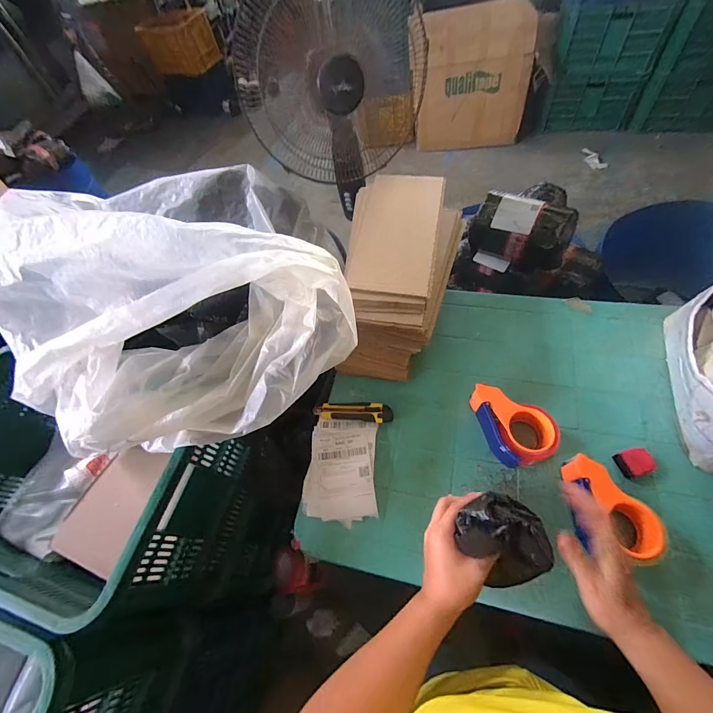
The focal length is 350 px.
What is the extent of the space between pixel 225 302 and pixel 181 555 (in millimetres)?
433

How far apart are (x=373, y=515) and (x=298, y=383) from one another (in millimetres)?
279

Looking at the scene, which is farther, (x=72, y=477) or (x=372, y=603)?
(x=372, y=603)

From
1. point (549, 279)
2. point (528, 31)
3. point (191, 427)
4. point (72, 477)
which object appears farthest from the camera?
point (528, 31)

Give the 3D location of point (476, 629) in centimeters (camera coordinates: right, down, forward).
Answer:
(36.1, 82.4, 104.4)

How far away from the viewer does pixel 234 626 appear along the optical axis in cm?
80.3

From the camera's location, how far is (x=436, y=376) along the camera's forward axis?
0.74 m

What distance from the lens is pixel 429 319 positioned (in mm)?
656

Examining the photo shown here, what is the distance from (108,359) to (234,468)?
1.024ft

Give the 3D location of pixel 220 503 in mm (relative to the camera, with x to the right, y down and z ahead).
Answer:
(-268, 291, 682)

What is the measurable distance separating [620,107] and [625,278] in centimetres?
122.3

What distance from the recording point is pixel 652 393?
2.203ft

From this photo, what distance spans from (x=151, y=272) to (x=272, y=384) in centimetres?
23.7

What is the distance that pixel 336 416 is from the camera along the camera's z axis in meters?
0.71

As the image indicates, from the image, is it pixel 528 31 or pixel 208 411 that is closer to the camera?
pixel 208 411

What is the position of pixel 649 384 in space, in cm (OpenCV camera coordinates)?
(57.7, 5.5, 68.1)

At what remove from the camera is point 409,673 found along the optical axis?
35.4 cm

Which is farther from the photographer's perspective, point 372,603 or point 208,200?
point 372,603

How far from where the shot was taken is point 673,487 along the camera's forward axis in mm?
586

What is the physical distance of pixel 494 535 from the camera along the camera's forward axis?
0.39 metres

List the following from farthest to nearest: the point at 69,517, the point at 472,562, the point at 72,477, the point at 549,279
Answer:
the point at 549,279 → the point at 72,477 → the point at 69,517 → the point at 472,562

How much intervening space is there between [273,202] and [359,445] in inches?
20.31

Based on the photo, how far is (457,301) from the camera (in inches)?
31.40
